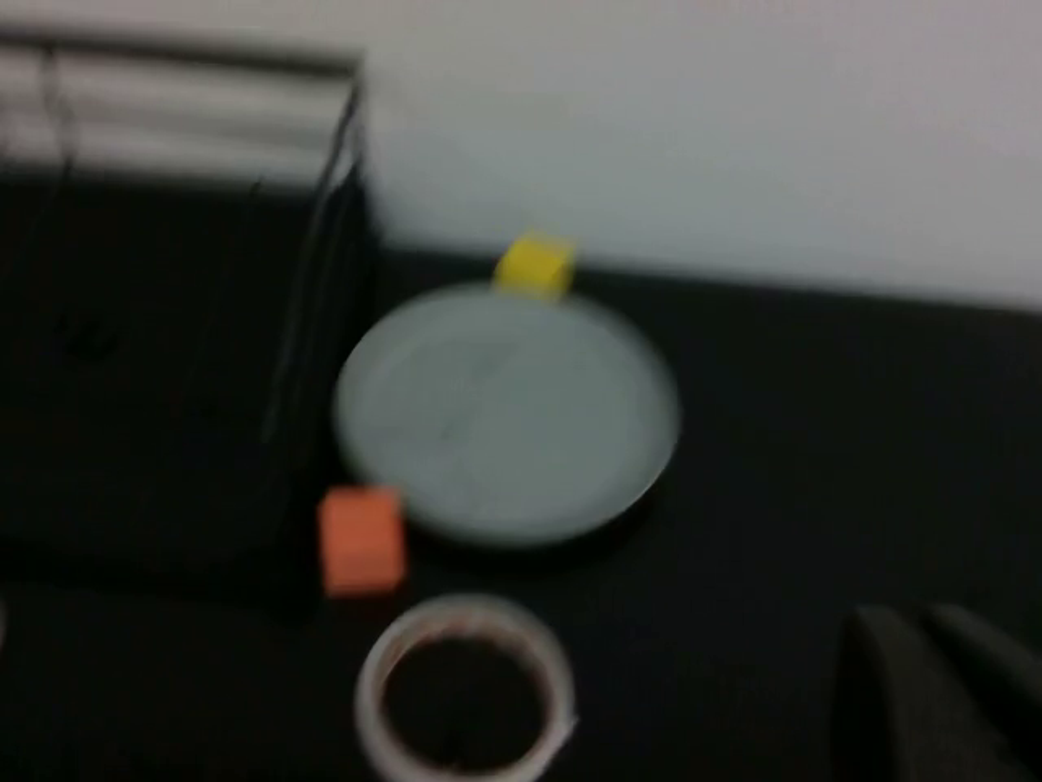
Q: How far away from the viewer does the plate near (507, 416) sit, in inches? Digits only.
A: 24.0
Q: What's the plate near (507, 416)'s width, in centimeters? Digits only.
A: 20.9
